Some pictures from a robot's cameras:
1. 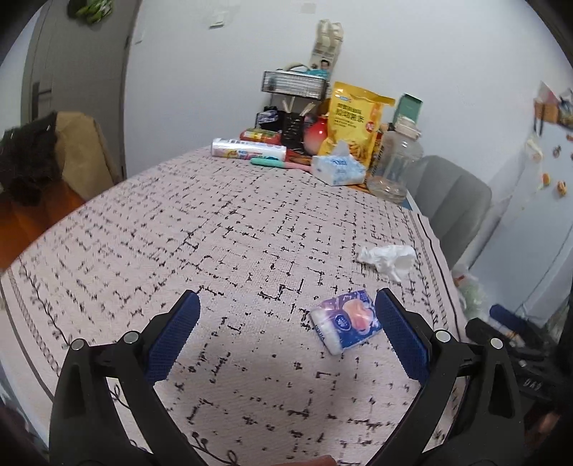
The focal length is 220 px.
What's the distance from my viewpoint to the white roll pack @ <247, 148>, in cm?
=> 54.8 centimeters
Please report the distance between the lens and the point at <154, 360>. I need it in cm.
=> 5.8 centimeters
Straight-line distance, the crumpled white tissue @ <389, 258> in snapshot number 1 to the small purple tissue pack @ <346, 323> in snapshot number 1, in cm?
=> 11.9 centimeters
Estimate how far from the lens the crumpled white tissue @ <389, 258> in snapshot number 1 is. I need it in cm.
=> 27.2 centimeters
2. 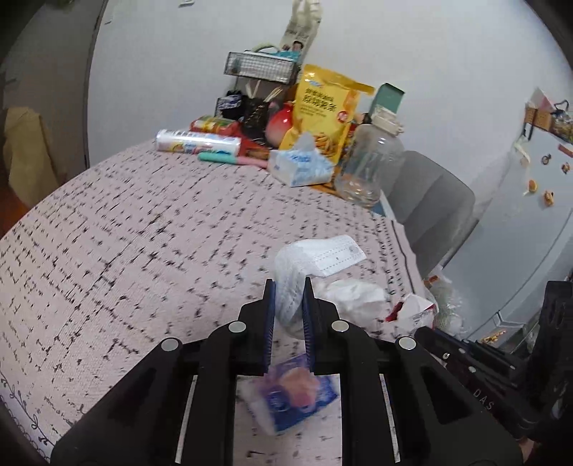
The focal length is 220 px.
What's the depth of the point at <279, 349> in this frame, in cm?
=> 19.0 centimeters
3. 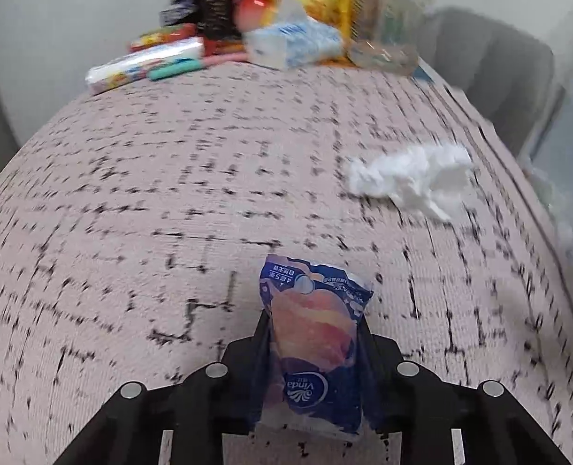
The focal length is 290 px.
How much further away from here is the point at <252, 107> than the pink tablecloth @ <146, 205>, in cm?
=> 9.4 centimeters
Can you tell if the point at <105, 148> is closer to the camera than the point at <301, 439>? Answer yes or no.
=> No
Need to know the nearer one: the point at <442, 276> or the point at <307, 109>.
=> The point at <442, 276>
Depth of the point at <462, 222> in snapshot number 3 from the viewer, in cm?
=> 18.6 centimeters
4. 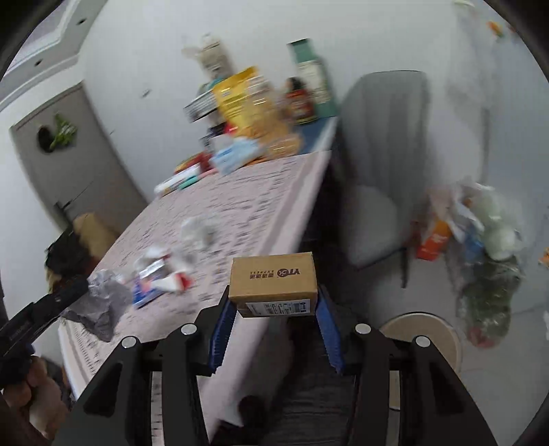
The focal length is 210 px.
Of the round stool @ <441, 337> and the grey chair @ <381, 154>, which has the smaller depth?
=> The round stool
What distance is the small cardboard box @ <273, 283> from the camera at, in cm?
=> 10.2 centimeters
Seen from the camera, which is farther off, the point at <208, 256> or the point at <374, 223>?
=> The point at <374, 223>
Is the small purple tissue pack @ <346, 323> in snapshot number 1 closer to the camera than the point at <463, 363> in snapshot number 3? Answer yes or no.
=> No
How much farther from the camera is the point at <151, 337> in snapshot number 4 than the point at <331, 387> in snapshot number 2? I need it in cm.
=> 7.6 centimeters
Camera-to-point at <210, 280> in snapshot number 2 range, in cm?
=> 22.9 centimeters
